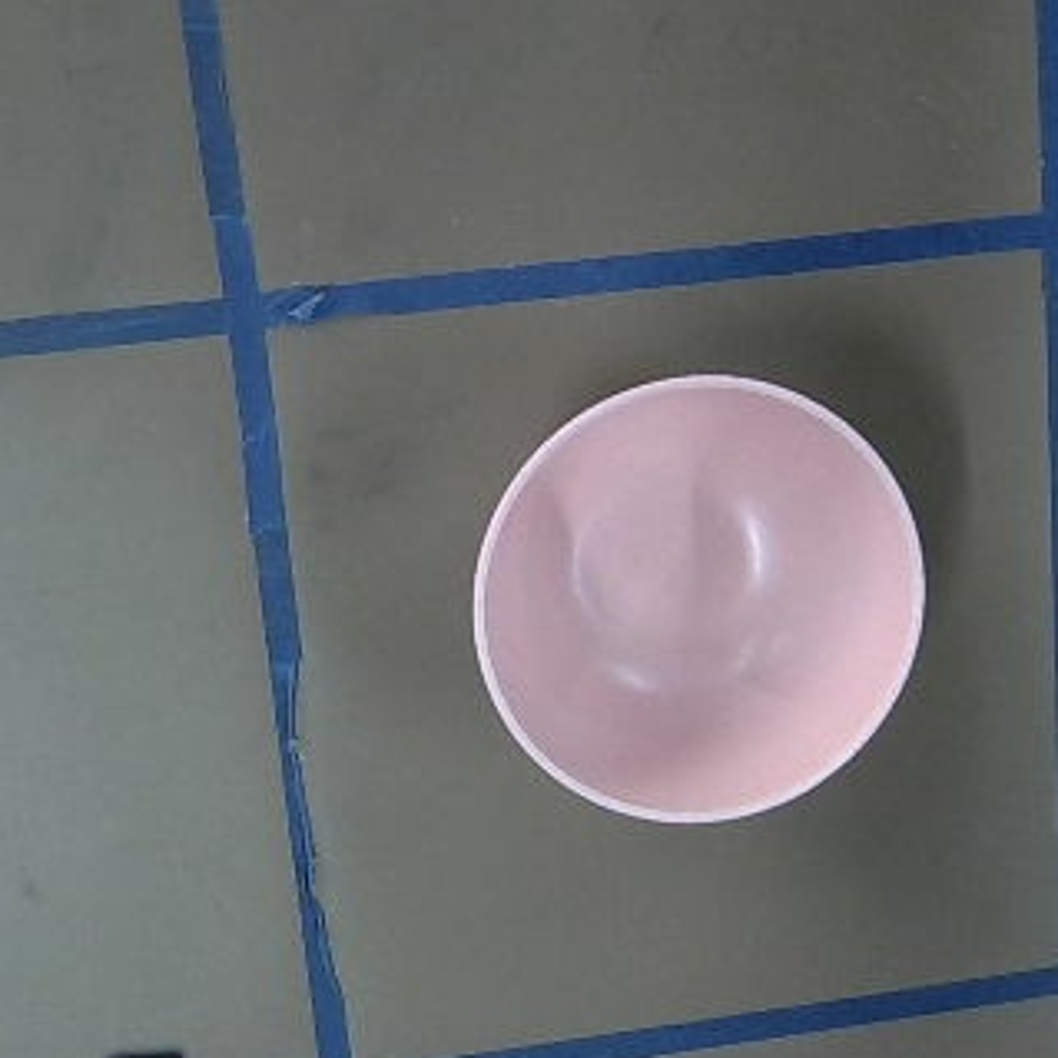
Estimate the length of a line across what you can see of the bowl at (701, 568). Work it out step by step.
Real span ≈ 11.7 cm
Opposite edges: (699, 376), (699, 820)
Span in the image = 820 - 376 = 444 px
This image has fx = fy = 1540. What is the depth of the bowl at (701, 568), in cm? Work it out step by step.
Distance = focal length · real span / span in the image = 1540 · 11.7 / 444 = 40.6 cm
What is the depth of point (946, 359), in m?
0.444
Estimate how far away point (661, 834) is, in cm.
46.2
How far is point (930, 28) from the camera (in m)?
0.425
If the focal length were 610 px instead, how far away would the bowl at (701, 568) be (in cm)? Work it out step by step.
Distance = focal length · real span / span in the image = 610 · 11.7 / 444 = 16.1 cm
